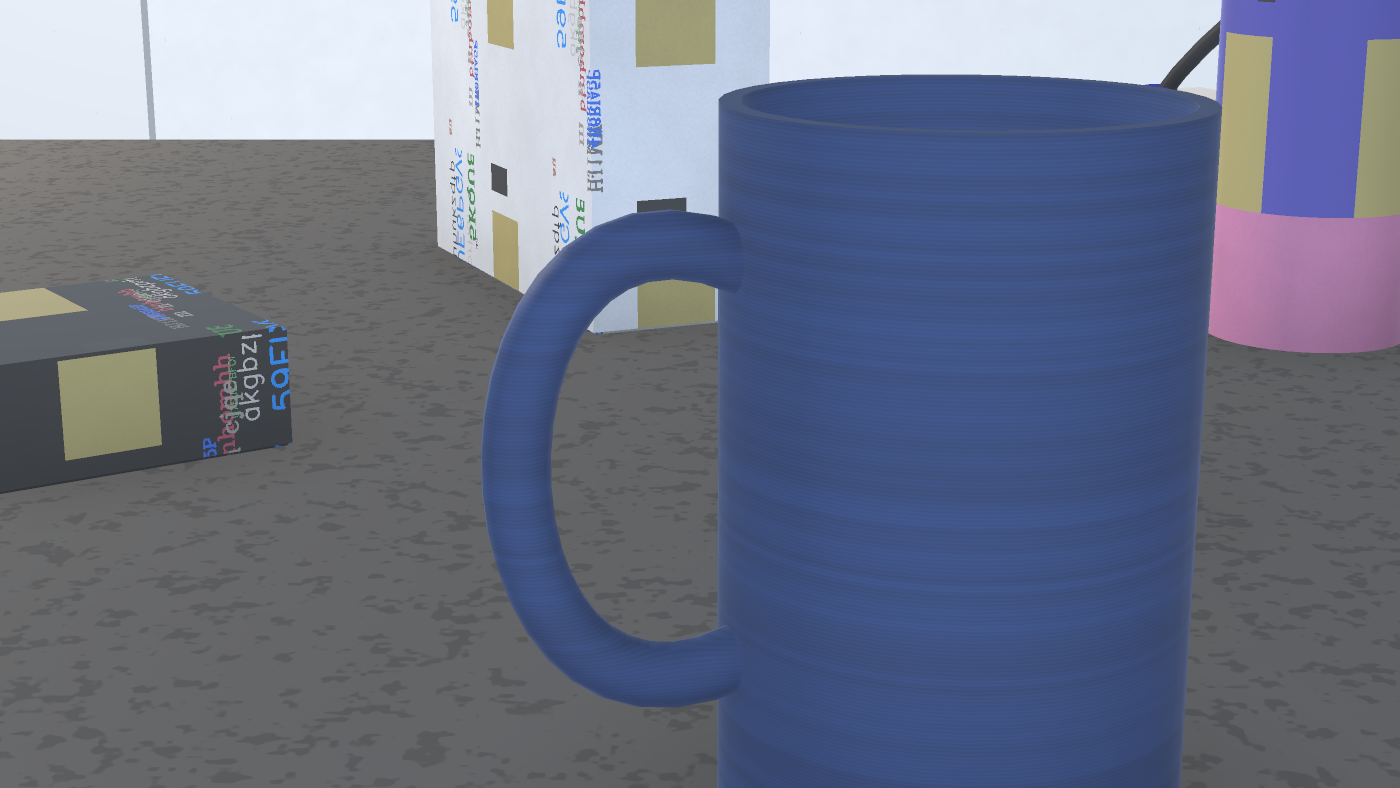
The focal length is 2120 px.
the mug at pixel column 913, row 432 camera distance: 11 inches
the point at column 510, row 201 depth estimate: 28 inches
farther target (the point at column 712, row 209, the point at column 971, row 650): The point at column 712, row 209
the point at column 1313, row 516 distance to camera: 18 inches
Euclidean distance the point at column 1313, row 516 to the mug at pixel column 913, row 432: 9 inches
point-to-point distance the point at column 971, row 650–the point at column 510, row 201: 17 inches
